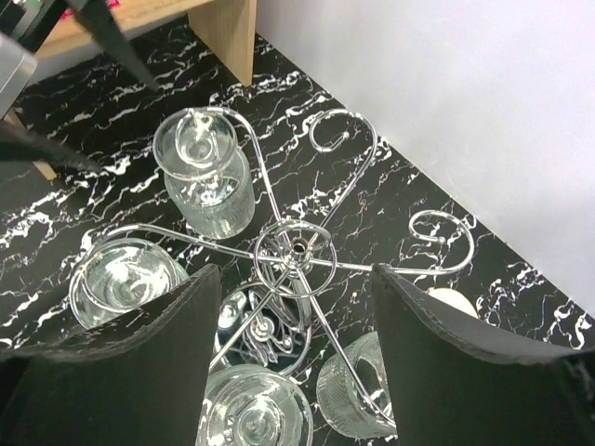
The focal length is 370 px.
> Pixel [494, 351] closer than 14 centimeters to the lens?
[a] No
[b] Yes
[b] Yes
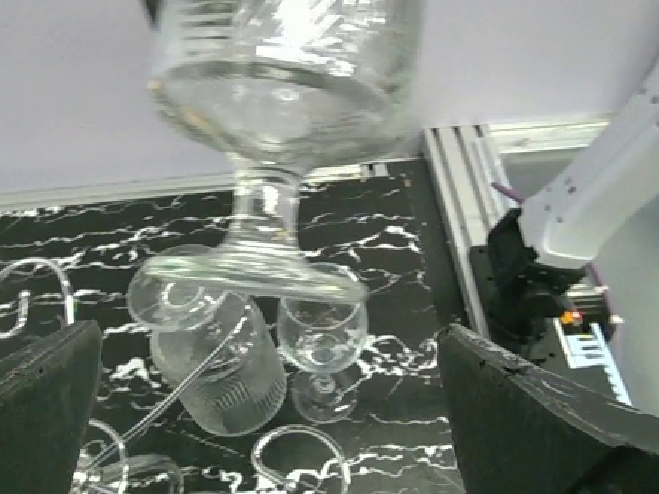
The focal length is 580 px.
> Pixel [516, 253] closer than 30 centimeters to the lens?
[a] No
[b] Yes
[a] No
